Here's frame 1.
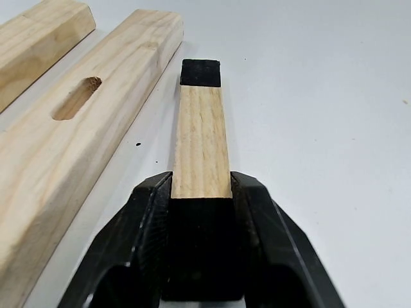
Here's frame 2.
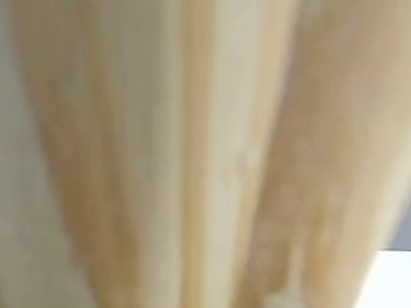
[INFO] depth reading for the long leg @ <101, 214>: 4 centimeters.
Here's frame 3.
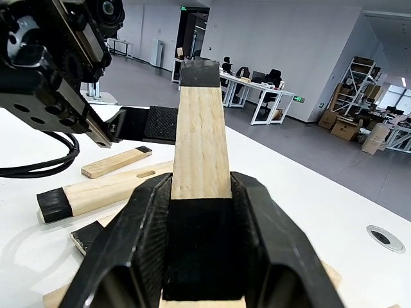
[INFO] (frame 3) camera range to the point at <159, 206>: 7 centimeters.
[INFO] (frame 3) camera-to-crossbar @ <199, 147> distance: 11 centimeters.
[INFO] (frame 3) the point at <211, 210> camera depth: 9 centimeters.
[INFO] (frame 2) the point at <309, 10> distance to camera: 5 centimeters.
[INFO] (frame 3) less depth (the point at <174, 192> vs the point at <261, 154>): The point at <174, 192>.
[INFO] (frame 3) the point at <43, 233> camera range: 20 centimeters.
